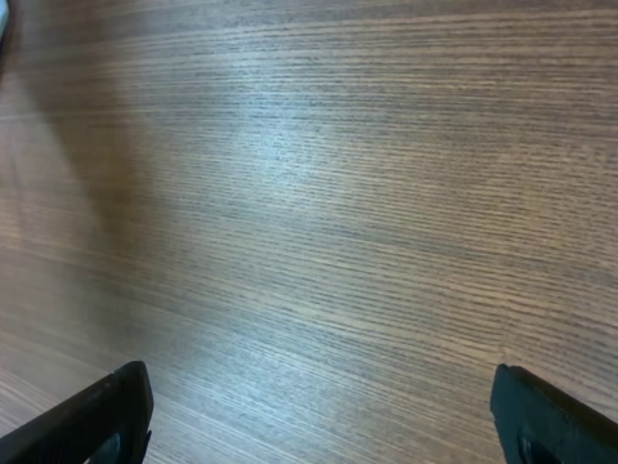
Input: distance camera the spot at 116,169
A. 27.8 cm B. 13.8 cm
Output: A
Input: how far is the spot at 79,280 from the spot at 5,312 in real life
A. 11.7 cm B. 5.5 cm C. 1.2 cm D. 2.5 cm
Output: A
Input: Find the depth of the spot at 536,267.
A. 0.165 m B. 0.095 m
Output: A
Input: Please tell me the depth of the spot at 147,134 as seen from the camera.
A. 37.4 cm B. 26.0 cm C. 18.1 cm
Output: B
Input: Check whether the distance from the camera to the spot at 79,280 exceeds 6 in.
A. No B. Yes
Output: B
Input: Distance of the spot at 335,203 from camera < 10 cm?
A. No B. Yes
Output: A
